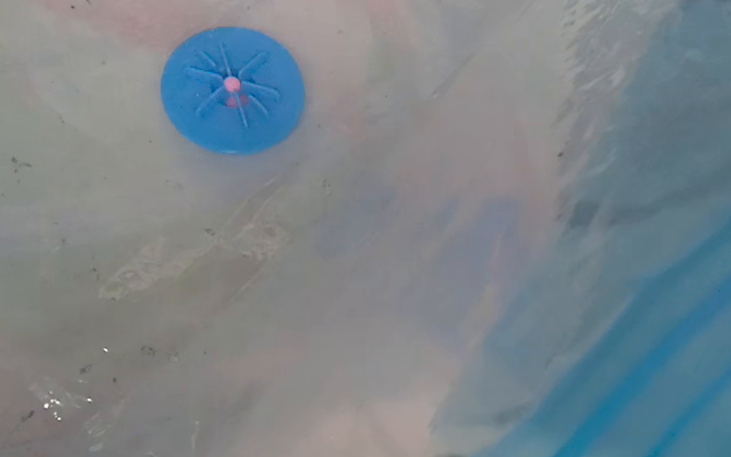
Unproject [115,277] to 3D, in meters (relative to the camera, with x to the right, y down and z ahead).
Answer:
(-0.089, 0.019, 0.244)

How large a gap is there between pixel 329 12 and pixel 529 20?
9.0 cm

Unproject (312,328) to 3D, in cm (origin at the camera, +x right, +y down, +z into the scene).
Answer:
(-1.9, 3.7, 23.9)

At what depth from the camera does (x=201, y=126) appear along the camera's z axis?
0.27 metres

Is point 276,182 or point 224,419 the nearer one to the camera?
point 224,419

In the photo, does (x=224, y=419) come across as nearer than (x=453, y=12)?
Yes

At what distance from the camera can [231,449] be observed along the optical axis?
0.725ft

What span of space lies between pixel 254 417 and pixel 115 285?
6.8cm

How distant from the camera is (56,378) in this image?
23.0 cm

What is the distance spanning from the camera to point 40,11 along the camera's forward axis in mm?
285

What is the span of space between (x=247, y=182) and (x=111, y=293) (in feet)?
0.20

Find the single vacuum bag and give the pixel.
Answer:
(702, 43)

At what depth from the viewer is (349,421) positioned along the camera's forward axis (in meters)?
0.23

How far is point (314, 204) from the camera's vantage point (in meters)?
0.26

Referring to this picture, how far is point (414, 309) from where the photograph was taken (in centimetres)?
24.3

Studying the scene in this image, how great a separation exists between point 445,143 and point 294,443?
0.429 feet

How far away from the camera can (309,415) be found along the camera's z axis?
0.23 m

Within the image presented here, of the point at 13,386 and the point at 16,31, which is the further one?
the point at 16,31
